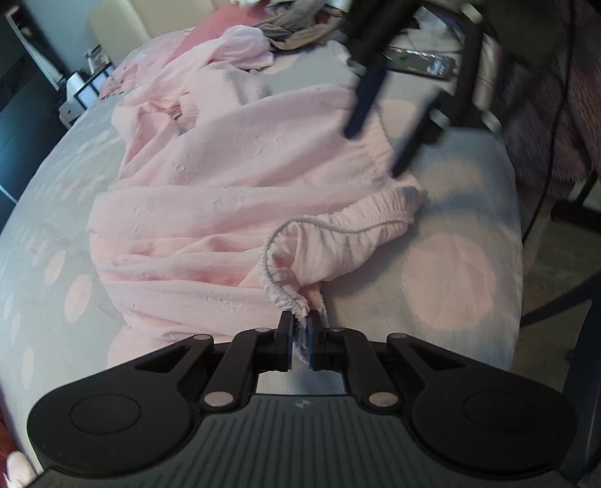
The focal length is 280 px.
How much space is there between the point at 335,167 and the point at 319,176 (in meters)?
0.016

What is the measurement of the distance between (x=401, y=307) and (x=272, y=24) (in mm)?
554

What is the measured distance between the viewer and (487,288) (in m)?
0.161

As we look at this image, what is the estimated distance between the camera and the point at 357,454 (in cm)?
4.1

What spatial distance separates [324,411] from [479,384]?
41 millimetres

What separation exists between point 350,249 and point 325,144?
11.4 centimetres

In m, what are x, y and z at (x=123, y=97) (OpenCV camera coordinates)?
(-0.681, -0.576, 0.781)

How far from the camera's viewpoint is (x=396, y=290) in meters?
0.177

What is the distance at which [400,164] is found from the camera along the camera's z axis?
0.158m

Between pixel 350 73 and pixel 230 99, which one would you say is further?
pixel 350 73

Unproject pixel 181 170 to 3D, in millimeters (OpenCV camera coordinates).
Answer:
(-100, -64, 209)

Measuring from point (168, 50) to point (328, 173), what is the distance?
40.13 inches

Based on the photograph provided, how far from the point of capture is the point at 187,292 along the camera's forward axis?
0.173 m

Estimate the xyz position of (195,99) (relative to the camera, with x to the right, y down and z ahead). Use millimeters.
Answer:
(-148, -205, 324)

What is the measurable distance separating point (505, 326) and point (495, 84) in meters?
0.150

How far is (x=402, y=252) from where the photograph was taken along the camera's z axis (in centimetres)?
19.0

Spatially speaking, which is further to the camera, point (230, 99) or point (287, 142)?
point (230, 99)

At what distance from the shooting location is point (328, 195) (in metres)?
0.200

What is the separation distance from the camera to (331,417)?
0.174ft

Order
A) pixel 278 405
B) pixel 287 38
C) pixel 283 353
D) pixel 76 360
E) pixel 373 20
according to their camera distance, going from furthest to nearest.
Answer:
pixel 287 38 → pixel 76 360 → pixel 373 20 → pixel 283 353 → pixel 278 405

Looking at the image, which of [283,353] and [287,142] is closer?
[283,353]

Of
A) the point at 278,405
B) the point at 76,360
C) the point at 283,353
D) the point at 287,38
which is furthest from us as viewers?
the point at 287,38

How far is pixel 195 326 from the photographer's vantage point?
0.174 metres
